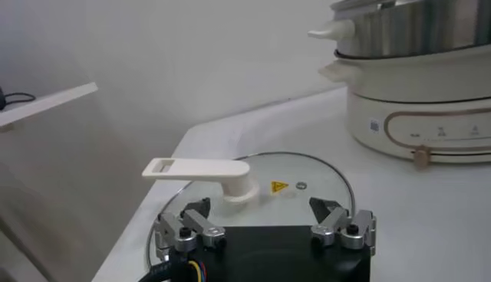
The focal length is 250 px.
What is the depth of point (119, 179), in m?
0.89
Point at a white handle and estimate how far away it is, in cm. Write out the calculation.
Pixel: (336, 31)
Endpoints: (308, 33), (354, 28)
Size in pixels = √((354 − 308)² + (33 − 28)²) = 46 px
Real size ≈ 6.6 cm
Depth = focal length × real size ÷ size in pixels = 250 × 6.6 ÷ 46 = 35.9 cm
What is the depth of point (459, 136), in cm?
28.9
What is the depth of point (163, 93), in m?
0.76
